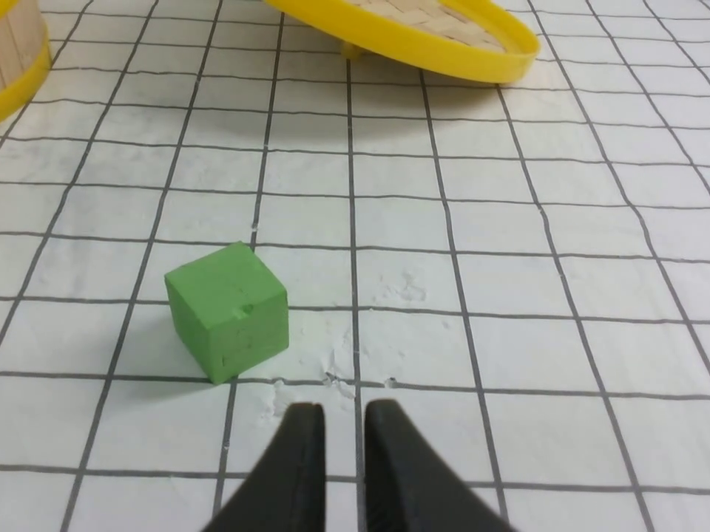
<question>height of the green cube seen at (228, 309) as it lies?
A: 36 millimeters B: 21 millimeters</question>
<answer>A</answer>
